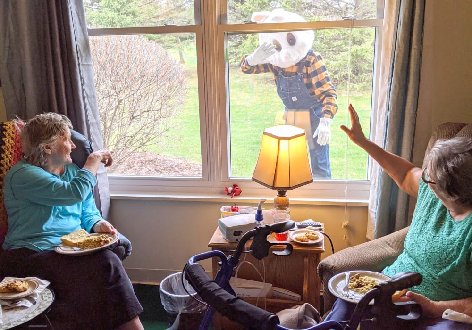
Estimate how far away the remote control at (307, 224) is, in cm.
206.4
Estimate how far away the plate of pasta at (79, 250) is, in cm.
174.0
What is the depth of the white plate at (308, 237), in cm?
192.0
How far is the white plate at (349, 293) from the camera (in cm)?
151.7
